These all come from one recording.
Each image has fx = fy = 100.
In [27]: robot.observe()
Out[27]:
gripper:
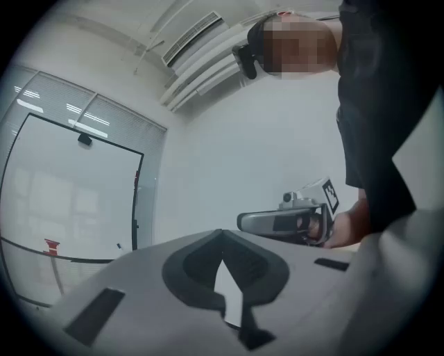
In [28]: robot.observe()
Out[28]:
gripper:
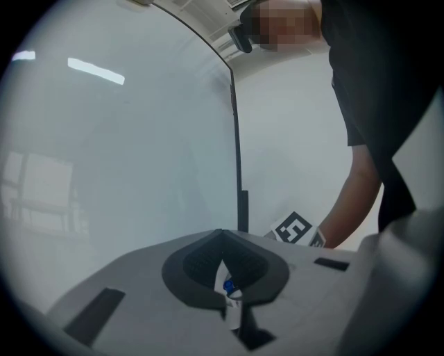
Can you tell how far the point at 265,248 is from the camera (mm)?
61
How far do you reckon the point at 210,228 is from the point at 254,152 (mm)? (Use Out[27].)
808
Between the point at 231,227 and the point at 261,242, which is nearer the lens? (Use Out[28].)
point at 261,242
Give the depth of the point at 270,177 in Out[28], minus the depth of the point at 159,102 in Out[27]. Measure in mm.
-503
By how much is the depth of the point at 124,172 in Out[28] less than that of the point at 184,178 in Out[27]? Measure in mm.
1205
